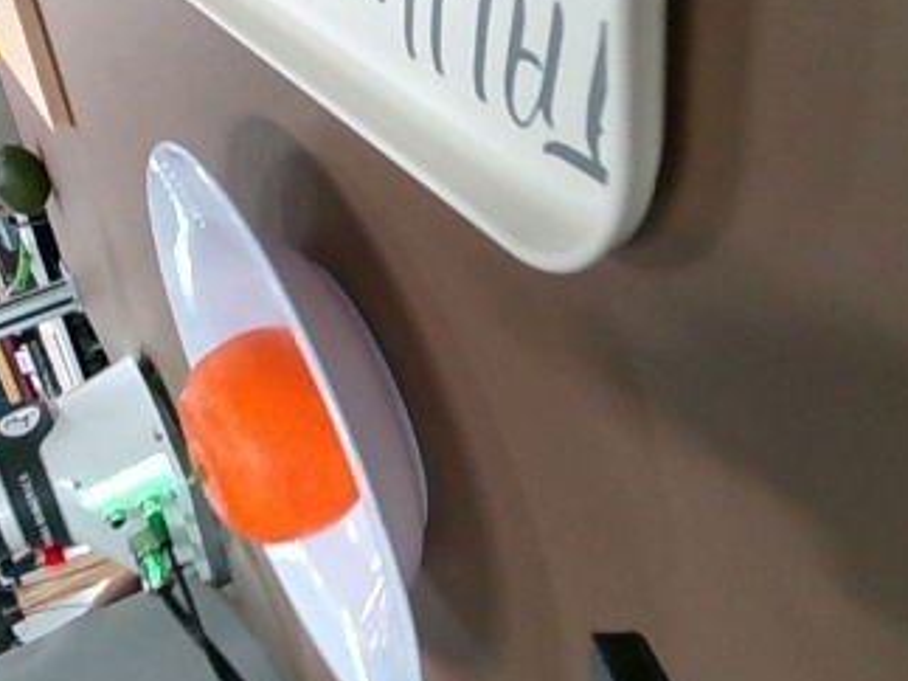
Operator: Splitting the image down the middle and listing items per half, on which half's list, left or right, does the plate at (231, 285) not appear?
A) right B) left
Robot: A) right
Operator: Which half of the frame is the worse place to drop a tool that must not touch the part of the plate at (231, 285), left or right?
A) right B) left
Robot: B) left
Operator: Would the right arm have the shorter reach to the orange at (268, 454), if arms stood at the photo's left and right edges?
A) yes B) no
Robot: B) no
